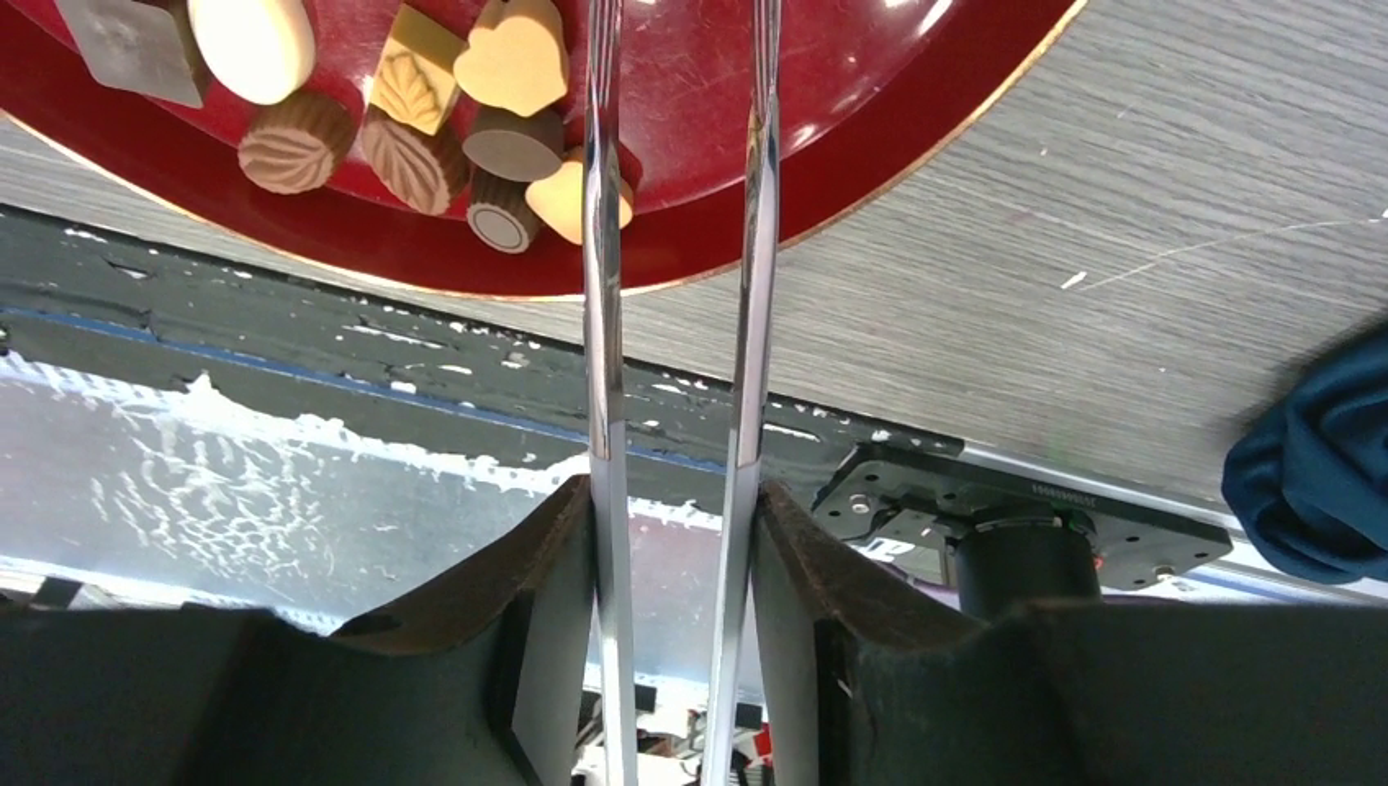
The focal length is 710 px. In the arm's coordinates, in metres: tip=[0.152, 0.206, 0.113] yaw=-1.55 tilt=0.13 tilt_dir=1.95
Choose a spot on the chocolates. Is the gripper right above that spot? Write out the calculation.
Chocolates: at (411, 156)
Spot straight below the gripper: (713, 201)
Gap right in the image ≈ -0.083 m
Gap up in the image ≈ 0.016 m
Image right, in the arm's axes = (cos(yaw), sin(yaw)) = (cos(-1.55), sin(-1.55)) = (0.021, -1.000)
Image up, in the arm's axes = (-sin(yaw), cos(yaw)) = (1.000, 0.021)
Move = gap right × image right + gap up × image up = -0.083 × (0.021, -1.000) + 0.016 × (1.000, 0.021) = (0.014, 0.083) m
Target = tip + move = (0.152, 0.206) + (0.014, 0.083) = (0.166, 0.289) m
Distance to move = √(0.014² + 0.083²) = 0.084 m
Lined up (within 0.02 m)? 0.084 ≥ 0.02, so no
